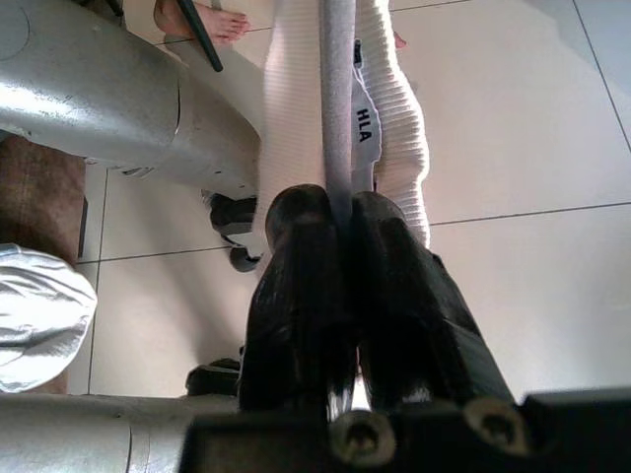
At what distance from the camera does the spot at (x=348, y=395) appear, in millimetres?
78 mm.
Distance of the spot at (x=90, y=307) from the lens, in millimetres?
734 mm.
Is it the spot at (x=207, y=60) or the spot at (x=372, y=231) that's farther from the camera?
The spot at (x=207, y=60).
